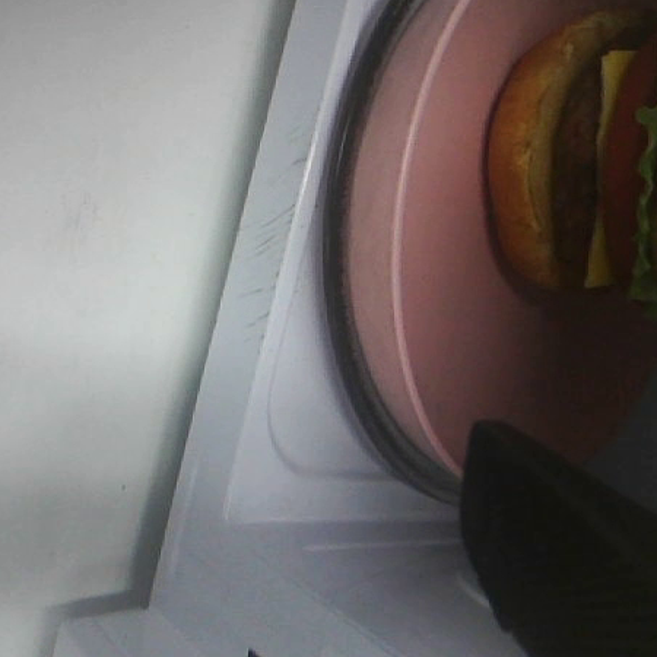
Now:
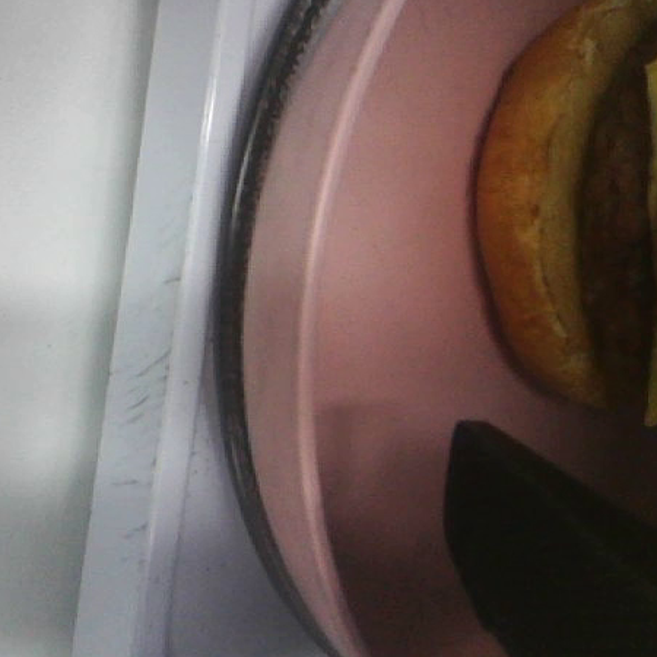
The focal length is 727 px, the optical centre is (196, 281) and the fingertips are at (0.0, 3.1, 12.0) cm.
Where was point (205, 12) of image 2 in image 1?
[337, 0]
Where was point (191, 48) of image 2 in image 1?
[326, 20]
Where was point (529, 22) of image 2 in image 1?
[533, 34]
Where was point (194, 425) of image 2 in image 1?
[301, 258]
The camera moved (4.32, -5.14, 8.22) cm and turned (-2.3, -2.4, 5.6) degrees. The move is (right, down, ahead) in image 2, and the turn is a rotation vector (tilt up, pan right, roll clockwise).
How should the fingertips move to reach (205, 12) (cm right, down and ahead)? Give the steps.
Same point in image 1: (337, 0)
Lens distortion: small
With the camera's turn undone = (337, 0) rotated by (2.3, 2.4, -5.6) degrees = (341, -51)
Disparity in x = 341 - 205 = 136 px
Pixels from centre = 341 - 196 = 145 px
Depth = (focal length · move right - pixels from centre · move ahead) / disparity = (727 · 4.32 - 145 · 8.22) / 136 = (3140.64 - 1191.9) / 136 = 1948.74 / 136 = 14.3 cm
Right of the camera = (x - centre x) · depth / focal length = (205 - 196) · 14.3 / 727 = 0.2 cm
Down from the camera = (y - centre y) · depth / focal length = (12 - 281) · 14.3 / 727 = -5.3 cm
Offset = (right, down, depth) - fingertips = (0.2, -5.3, 14.3) - (0.0, 3.1, 12.0) = (0.2, -8.4, 2.3) cm
Is that point where the fingertips would close? no
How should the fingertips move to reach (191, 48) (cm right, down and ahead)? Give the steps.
Same point in image 1: (326, 20)
Lens distortion: small
With the camera's turn undone = (326, 20) rotated by (2.3, 2.4, -5.6) degrees = (332, -29)
Disparity in x = 332 - 191 = 141 px
Pixels from centre = 332 - 196 = 136 px
Depth = (focal length · move right - pixels from centre · move ahead) / disparity = (727 · 4.32 - 136 · 8.22) / 141 = (3140.64 - 1117.92) / 141 = 2022.72 / 141 = 14.3 cm
Right of the camera = (x - centre x) · depth / focal length = (191 - 196) · 14.3 / 727 = -0.1 cm
Down from the camera = (y - centre y) · depth / focal length = (48 - 281) · 14.3 / 727 = -4.6 cm
Offset = (right, down, depth) - fingertips = (-0.1, -4.6, 14.3) - (0.0, 3.1, 12.0) = (-0.1, -7.7, 2.3) cm
Is that point where the fingertips would close? no
